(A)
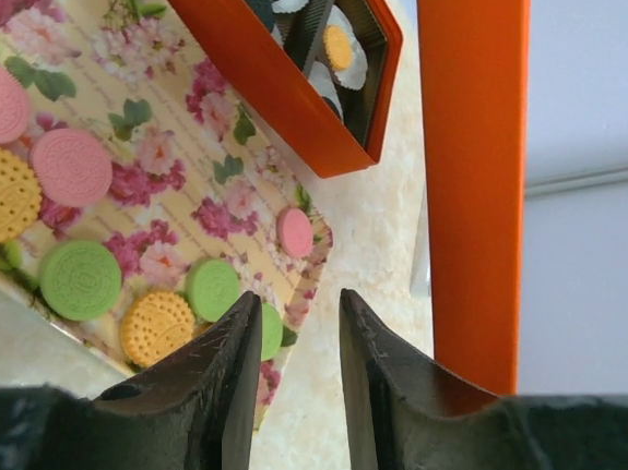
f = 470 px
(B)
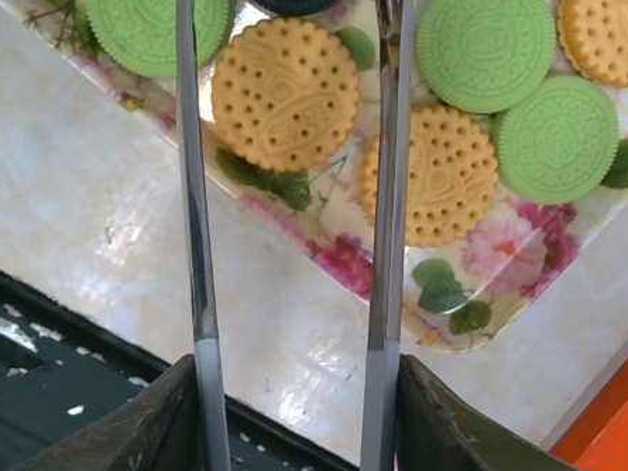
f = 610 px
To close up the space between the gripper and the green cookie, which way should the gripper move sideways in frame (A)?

left

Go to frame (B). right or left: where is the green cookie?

right

